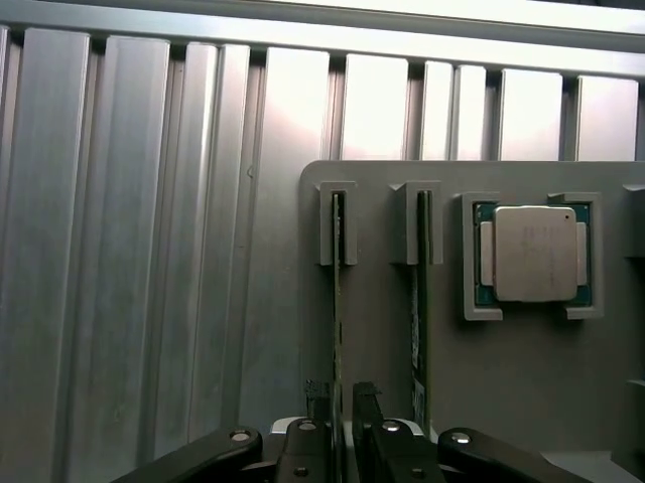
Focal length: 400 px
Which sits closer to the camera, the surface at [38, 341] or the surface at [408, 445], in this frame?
surface at [408, 445]

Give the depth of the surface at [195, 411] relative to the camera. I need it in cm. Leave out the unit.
19.0

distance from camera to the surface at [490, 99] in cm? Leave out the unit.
20.2

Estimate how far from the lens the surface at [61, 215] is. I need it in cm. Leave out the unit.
19.1

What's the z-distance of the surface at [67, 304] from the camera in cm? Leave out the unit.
19.0

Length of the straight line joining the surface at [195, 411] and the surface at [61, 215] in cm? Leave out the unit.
11.5

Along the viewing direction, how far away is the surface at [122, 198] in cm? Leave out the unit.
19.2

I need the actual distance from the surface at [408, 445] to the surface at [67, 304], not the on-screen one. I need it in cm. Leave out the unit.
17.3

